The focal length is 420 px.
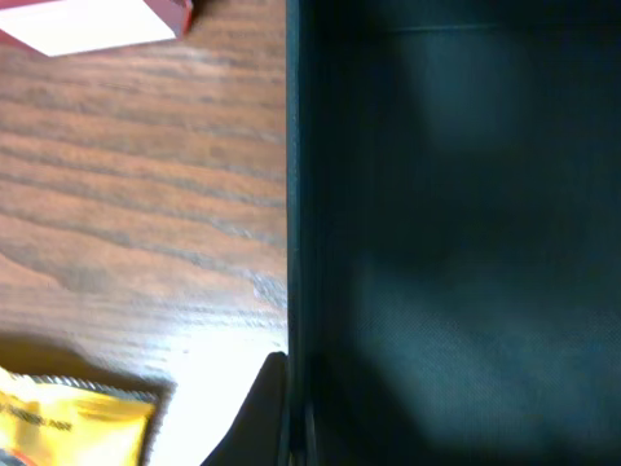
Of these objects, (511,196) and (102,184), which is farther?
(102,184)

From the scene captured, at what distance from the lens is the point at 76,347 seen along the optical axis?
0.530 ft

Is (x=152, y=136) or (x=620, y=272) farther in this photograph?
(x=152, y=136)

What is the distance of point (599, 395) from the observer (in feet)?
0.44

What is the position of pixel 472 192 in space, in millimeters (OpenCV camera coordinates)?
(52, -13, 138)

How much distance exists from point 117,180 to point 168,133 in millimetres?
28

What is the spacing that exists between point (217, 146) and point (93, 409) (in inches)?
4.12

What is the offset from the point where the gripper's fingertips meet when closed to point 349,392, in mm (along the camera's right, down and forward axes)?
(18, 20, 48)

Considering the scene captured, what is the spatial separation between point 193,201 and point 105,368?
0.07 m

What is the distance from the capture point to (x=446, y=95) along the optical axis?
0.453ft

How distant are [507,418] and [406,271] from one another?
0.06 m

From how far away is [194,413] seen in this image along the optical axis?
0.16m

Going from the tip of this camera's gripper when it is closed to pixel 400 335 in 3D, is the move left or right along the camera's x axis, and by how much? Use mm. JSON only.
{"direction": "right", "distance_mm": 34}

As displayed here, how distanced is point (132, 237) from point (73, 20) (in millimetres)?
79

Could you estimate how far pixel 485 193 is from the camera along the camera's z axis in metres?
0.14

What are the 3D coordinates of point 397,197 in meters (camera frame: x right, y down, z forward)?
(0.029, -0.012, 0.140)

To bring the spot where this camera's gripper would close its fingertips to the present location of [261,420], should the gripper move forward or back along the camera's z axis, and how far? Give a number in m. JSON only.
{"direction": "back", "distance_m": 0.031}

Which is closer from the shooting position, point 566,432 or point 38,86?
point 566,432

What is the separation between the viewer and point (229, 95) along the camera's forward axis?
156 millimetres

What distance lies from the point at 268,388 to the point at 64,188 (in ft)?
0.45

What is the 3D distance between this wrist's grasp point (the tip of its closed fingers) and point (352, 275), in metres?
0.05

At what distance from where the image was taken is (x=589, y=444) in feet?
0.44

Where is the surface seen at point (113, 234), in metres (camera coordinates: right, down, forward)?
(-0.077, 0.001, 0.161)

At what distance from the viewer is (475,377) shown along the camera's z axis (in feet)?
0.45

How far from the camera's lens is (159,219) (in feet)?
0.52
